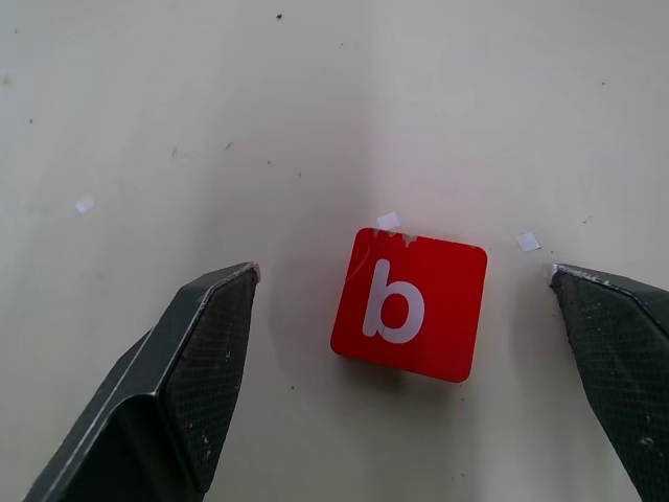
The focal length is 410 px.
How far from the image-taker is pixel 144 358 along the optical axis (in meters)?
0.06

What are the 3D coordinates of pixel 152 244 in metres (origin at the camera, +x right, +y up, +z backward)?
(-0.050, 0.002, -0.116)

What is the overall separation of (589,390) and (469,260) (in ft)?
0.11

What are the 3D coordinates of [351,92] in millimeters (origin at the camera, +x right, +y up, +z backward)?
(7, 47, -123)

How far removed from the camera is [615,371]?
7.2cm

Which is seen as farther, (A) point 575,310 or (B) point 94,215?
(B) point 94,215

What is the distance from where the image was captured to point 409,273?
0.296ft

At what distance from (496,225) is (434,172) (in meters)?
0.02

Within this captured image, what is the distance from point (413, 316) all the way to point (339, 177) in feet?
0.15

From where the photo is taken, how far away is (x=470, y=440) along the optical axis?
0.291 feet

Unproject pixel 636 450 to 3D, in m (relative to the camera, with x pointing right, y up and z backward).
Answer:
(0.051, -0.033, -0.069)

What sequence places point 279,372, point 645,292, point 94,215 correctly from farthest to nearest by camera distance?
point 94,215
point 279,372
point 645,292

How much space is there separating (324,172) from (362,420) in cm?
6.5

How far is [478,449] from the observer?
88 millimetres

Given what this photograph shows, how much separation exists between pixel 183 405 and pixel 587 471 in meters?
0.08

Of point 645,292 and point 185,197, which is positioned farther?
point 185,197

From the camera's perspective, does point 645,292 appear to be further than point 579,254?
No

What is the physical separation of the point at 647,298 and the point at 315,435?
7.0cm

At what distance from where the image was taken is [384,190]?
0.365 feet

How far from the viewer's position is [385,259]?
9.2 centimetres

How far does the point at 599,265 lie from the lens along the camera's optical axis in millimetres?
97

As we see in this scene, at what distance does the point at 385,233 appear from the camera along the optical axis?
94 mm

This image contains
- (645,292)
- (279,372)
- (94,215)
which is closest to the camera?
(645,292)
